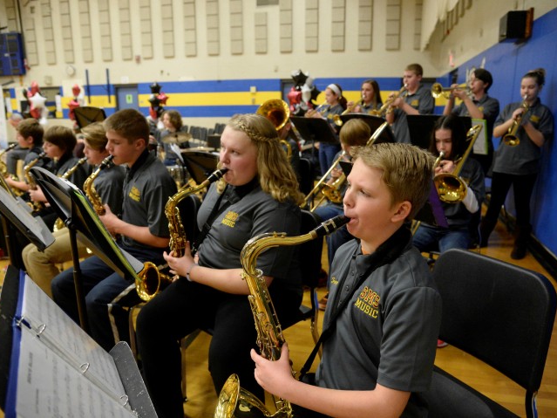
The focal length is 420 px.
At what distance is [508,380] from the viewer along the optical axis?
8.76ft

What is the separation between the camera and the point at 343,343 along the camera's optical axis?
145 centimetres

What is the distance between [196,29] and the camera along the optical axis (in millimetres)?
12837

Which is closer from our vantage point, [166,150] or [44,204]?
[44,204]

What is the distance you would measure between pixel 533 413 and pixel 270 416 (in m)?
0.96

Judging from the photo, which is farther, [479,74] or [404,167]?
[479,74]

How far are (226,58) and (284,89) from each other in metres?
2.05

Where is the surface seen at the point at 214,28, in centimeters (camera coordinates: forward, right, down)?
(1264, -192, -545)

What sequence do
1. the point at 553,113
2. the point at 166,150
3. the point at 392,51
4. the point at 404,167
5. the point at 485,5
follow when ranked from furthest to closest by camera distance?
1. the point at 392,51
2. the point at 166,150
3. the point at 485,5
4. the point at 553,113
5. the point at 404,167

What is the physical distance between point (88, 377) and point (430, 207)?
1.86 metres

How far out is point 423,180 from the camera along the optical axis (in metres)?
1.38

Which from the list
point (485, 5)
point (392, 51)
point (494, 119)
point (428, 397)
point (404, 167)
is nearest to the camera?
point (404, 167)

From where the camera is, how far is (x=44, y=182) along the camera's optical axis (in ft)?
6.64

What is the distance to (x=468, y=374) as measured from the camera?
2.76 metres

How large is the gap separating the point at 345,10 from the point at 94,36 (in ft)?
26.9

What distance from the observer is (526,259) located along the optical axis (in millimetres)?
4615

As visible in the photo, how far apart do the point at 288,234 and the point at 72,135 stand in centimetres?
314

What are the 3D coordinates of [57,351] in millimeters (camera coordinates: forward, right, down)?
(1104, -577, 371)

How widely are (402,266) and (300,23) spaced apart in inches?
472

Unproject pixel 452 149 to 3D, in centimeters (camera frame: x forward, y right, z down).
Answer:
(324, 137, -47)

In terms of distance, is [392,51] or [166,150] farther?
[392,51]

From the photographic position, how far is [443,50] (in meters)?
11.0

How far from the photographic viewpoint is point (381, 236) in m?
1.40
